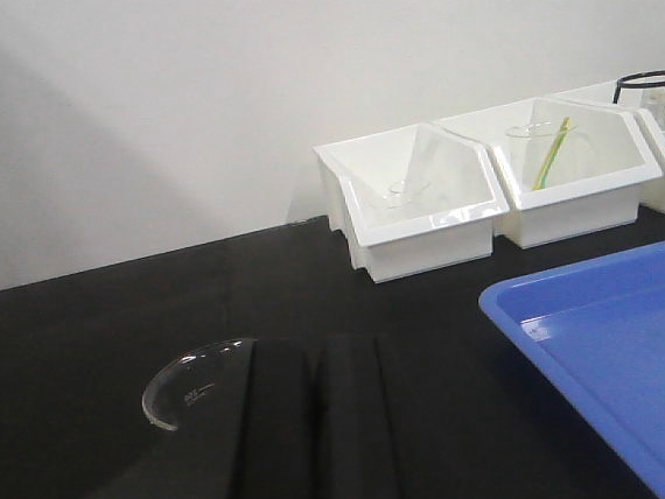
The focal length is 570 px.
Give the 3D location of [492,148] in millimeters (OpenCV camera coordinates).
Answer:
(162, -102, 581)

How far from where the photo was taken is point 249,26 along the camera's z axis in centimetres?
73.2

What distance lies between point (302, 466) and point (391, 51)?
76.0cm

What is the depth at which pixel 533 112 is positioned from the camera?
0.757 metres

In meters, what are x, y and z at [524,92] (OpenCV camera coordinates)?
(0.275, -0.226, 0.824)

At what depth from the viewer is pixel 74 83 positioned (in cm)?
72.0

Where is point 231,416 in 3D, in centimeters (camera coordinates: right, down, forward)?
(-1.5, 2.5, 8.7)

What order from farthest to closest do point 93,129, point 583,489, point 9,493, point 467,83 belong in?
point 467,83 > point 93,129 > point 9,493 > point 583,489

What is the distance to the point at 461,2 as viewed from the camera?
768mm

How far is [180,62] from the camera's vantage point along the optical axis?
73.3 cm

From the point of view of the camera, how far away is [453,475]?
7.9cm

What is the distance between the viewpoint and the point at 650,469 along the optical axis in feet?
0.932

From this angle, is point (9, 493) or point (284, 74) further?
point (284, 74)

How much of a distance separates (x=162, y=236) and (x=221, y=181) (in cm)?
11.5

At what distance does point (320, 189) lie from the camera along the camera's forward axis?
819 mm

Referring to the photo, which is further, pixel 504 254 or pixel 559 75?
pixel 559 75

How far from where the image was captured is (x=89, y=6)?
0.695 meters

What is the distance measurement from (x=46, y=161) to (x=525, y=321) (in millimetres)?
625

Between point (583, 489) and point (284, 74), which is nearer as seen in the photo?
point (583, 489)

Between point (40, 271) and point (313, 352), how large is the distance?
0.491m

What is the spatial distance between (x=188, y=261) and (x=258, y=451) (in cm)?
68.2

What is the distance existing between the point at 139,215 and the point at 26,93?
0.678 feet

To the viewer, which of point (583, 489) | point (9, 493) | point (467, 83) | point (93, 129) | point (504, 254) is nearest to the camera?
point (583, 489)
